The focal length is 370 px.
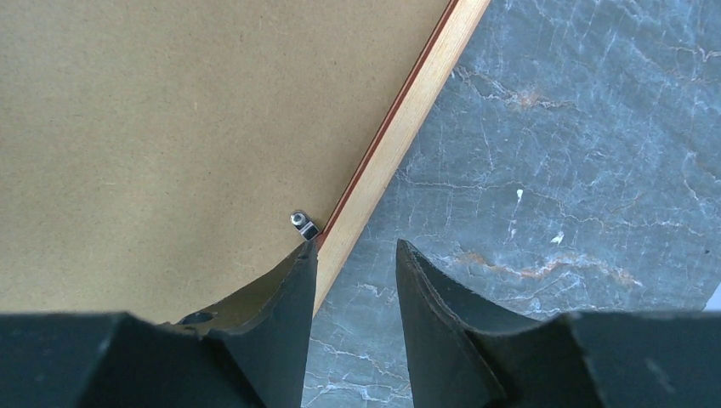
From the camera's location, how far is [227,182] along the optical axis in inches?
6.27

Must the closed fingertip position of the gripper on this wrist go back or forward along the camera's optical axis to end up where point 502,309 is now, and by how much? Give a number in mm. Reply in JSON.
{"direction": "back", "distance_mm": 70}

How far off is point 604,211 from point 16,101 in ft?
1.050

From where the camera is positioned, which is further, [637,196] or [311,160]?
[637,196]

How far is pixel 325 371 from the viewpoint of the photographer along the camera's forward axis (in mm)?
209

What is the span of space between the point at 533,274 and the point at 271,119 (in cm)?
19.4

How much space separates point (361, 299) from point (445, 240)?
0.196 ft

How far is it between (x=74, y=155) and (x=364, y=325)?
16.0cm

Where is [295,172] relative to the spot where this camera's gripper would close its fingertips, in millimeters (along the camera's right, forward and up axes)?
(-28, 20, 32)

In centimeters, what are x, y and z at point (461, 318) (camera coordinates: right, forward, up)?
(2.0, 7.2, -2.2)

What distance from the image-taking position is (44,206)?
0.139 meters

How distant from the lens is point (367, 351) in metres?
0.215

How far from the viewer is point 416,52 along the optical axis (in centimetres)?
17.7

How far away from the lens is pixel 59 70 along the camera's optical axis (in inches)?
5.23

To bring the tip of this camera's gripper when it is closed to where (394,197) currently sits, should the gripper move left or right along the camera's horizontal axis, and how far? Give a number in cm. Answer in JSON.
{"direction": "right", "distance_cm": 2.0}

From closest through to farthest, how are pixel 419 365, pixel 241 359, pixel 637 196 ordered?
pixel 241 359 < pixel 419 365 < pixel 637 196

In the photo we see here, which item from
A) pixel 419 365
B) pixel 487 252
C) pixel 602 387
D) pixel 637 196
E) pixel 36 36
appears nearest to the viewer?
pixel 602 387

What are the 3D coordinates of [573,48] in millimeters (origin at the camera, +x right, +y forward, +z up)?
(128, 216, 94)

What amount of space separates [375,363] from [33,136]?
0.196 meters

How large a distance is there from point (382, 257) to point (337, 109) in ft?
0.279

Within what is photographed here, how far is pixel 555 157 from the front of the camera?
229 mm

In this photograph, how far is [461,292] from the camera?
3.57 inches

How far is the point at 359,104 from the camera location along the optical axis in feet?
0.567

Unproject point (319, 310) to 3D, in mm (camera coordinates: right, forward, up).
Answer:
(-22, 200, -57)

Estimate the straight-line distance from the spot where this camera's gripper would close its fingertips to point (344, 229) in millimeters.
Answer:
36

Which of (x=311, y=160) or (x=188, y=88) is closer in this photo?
(x=188, y=88)
